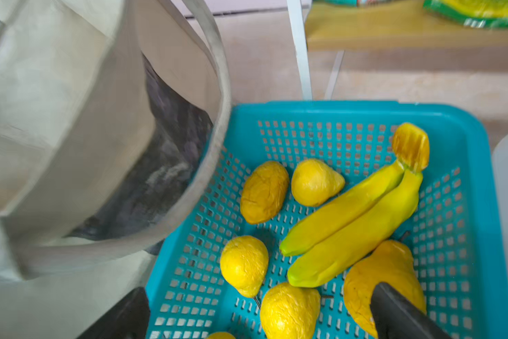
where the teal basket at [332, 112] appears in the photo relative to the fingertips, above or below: above
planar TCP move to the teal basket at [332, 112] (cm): right: 7.9; up: 2.5
